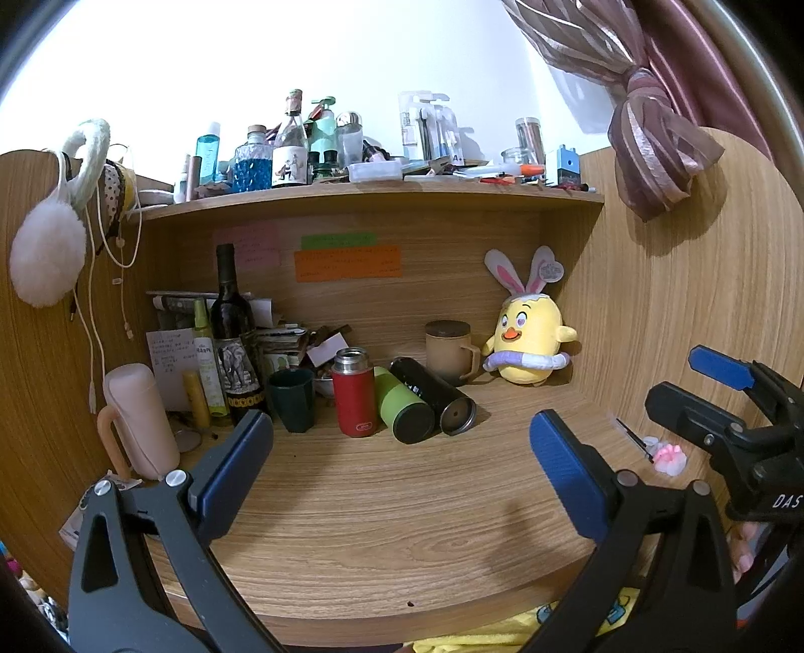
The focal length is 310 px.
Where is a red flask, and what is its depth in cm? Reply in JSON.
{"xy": [354, 392], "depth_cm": 42.1}
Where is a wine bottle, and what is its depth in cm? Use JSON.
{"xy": [231, 331], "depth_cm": 39.7}
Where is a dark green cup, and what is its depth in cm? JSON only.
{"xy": [293, 399], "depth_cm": 42.4}
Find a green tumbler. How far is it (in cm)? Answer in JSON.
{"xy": [402, 410], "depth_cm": 40.8}
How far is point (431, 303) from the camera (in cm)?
64.1
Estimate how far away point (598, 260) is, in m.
0.454
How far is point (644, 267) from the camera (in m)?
0.349
